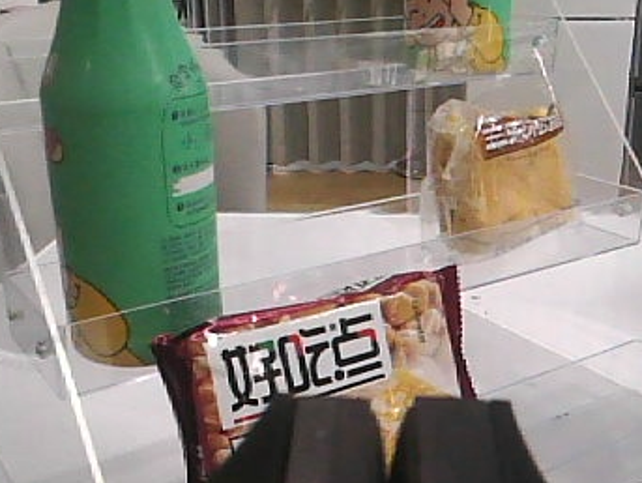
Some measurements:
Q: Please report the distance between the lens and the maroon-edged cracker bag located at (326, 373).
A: About 37.6 centimeters.
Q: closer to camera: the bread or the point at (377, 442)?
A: The point at (377, 442), I think.
